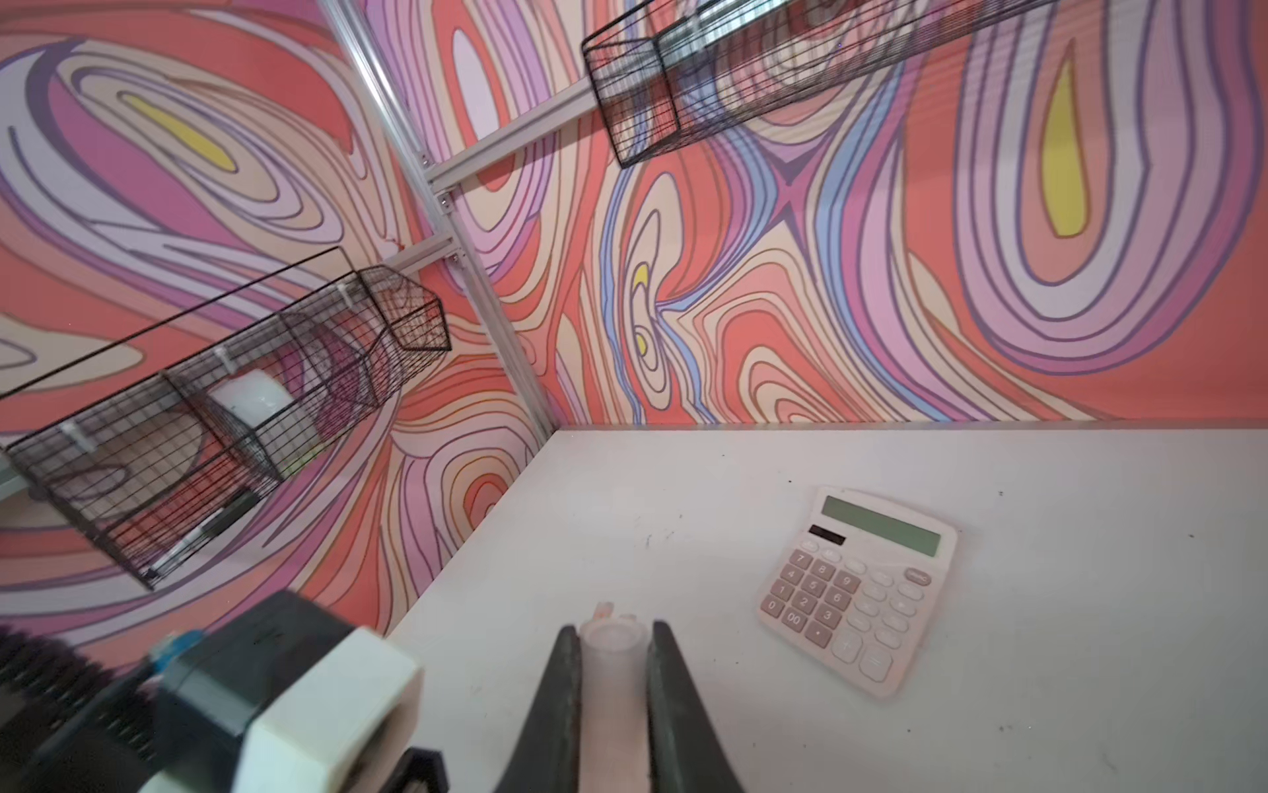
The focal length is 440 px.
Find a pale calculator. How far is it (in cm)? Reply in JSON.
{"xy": [852, 590], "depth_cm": 37.7}
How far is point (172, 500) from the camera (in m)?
0.464
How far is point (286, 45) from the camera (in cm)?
58.1
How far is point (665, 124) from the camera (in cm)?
50.7
